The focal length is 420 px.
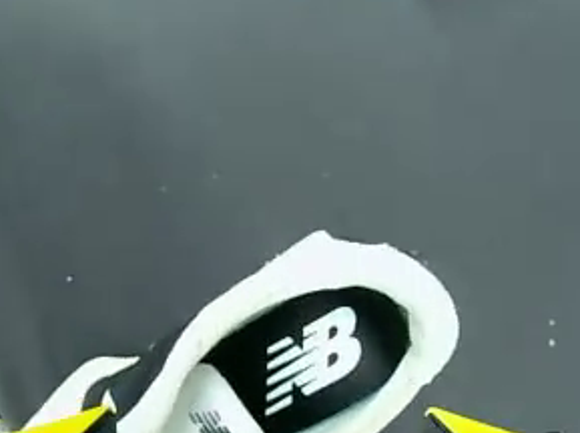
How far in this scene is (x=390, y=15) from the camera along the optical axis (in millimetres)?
280

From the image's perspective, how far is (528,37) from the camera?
0.940 feet

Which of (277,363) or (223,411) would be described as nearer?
(223,411)

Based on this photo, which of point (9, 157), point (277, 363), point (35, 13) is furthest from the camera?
point (35, 13)

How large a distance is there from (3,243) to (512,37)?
40.4 cm

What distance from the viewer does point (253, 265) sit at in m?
0.244

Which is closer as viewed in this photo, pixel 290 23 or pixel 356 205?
pixel 356 205

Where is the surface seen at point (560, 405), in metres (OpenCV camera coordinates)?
(0.198, 0.129, 0.238)

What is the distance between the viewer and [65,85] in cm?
25.9

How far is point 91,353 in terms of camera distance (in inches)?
9.01

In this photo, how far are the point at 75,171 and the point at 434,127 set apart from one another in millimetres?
234

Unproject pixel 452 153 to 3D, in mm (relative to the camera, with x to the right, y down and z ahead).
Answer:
(106, -43, 263)

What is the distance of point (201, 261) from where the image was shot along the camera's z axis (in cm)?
24.3

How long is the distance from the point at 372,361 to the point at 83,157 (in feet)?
0.694

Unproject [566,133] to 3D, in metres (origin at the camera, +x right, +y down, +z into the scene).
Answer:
(0.212, -0.070, 0.273)

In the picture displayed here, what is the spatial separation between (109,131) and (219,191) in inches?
3.34

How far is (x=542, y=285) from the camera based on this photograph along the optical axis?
9.93 inches

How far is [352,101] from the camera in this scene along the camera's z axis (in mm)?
265

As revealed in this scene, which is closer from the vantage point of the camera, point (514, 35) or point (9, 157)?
point (9, 157)

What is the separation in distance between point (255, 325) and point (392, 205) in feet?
0.382

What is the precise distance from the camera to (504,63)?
280 millimetres

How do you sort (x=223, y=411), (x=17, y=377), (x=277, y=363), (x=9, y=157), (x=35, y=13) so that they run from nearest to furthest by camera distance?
(x=223, y=411), (x=277, y=363), (x=17, y=377), (x=9, y=157), (x=35, y=13)

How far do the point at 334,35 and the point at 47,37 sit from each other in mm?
212
